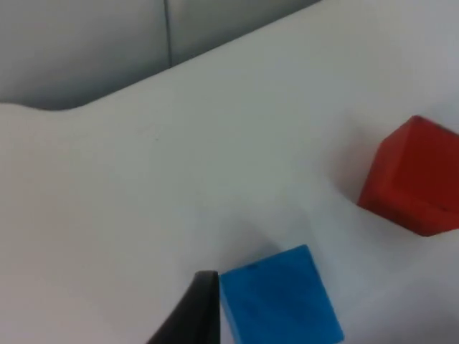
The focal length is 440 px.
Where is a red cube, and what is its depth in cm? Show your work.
Position in the image: (412, 175)
Edge pixels: (403, 227), (442, 126)
Size in pixels = √((442 − 403)² + (227 − 126)²) = 108 px
True size ≈ 6.6 cm
Distance = focal length × true size / size in pixels = 440 × 6.6 / 108 = 26.9 cm
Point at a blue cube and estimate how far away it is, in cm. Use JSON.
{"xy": [279, 299], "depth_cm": 21.7}
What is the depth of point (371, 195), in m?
0.264
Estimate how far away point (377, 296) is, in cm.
27.0
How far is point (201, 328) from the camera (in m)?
0.086
